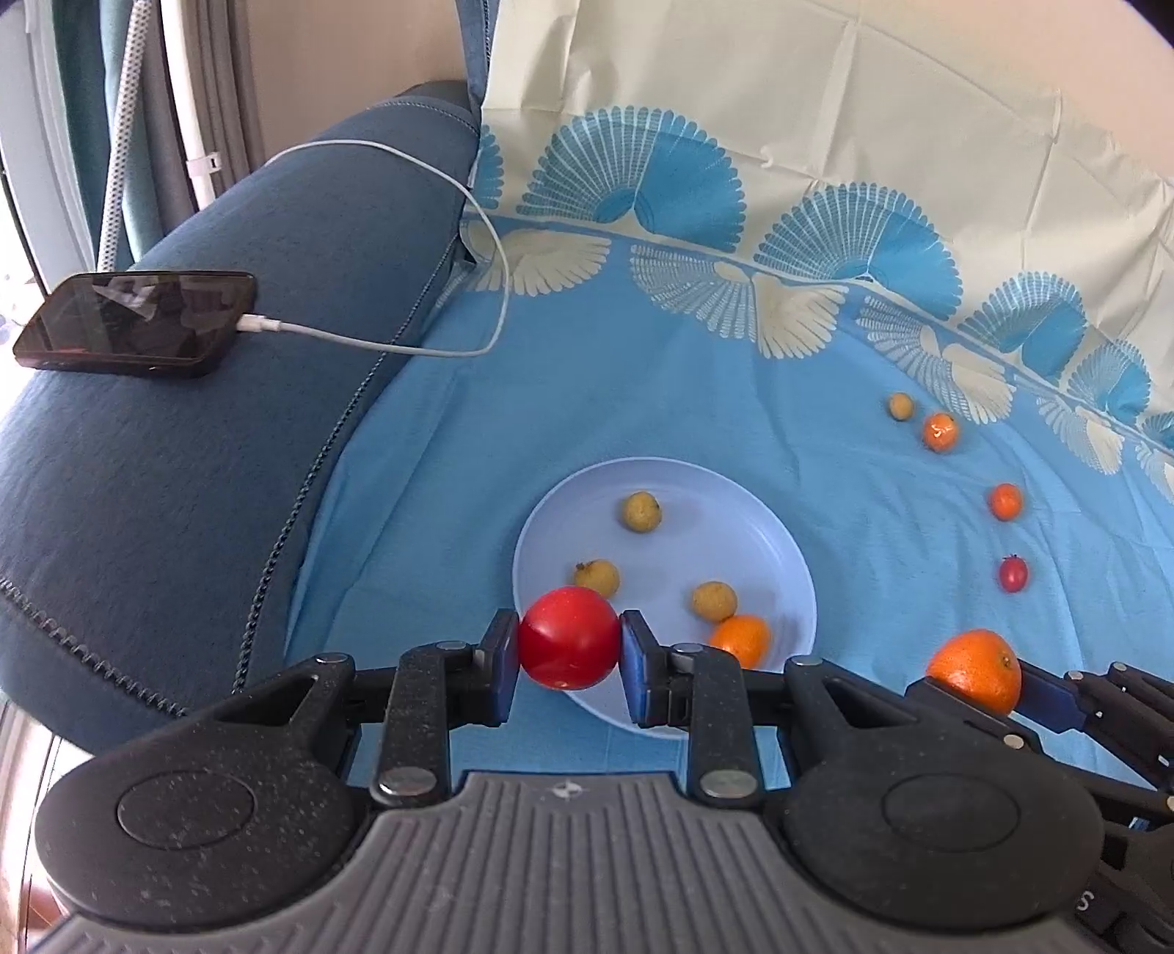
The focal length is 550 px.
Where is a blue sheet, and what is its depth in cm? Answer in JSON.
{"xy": [596, 372], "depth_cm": 46.5}
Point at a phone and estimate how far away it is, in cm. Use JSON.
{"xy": [116, 323], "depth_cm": 20.6}
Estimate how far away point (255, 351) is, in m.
0.252
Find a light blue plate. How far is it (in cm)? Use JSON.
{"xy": [715, 531], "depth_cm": 37.3}
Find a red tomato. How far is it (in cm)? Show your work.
Position in the image: (569, 637)
Edges: (569, 586), (569, 689)
Size in pixels = 689 − 586 = 103 px
Physical size ≈ 2.7 cm
Distance = focal length × physical size ÷ size in pixels = 550 × 2.7 ÷ 103 = 14.4 cm
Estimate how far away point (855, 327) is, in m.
0.546
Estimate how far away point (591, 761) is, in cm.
27.5
